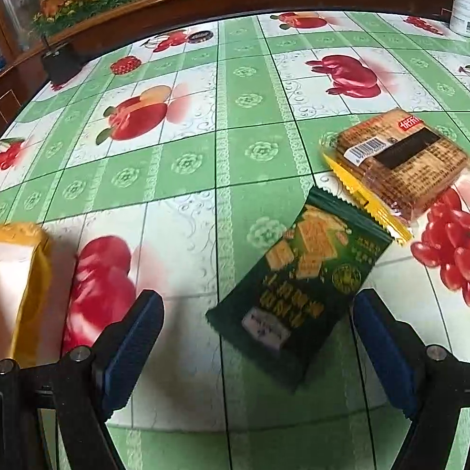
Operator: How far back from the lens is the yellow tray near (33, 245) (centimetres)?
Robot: Approximately 12.9 cm.
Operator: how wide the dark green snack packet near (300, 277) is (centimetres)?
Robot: Approximately 4.7 cm.
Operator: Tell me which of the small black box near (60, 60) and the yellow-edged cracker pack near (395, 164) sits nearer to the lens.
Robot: The yellow-edged cracker pack.
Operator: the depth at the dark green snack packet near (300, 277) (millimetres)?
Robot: Approximately 131 mm.
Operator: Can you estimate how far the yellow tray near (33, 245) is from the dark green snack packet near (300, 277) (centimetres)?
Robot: Approximately 14.6 cm.
